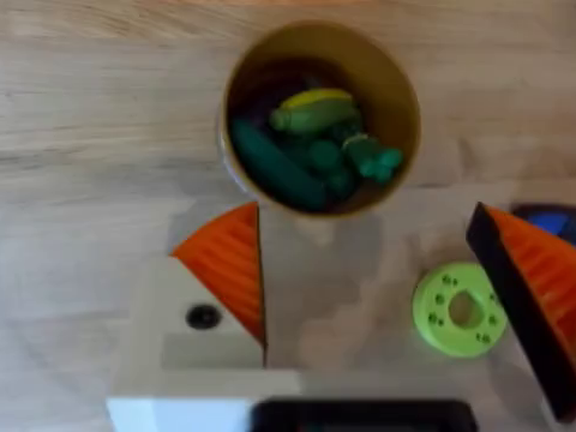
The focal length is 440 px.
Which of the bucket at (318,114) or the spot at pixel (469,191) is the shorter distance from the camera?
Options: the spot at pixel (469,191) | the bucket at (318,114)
the bucket at (318,114)
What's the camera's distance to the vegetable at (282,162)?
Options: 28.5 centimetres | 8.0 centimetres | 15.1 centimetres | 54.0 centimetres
28.5 centimetres
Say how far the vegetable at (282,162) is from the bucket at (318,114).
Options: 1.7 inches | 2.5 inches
1.7 inches
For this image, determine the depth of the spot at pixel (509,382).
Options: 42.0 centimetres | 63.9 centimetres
42.0 centimetres
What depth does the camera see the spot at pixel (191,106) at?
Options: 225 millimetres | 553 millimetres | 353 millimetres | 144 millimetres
353 millimetres
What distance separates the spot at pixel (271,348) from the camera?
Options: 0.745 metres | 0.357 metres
0.357 metres
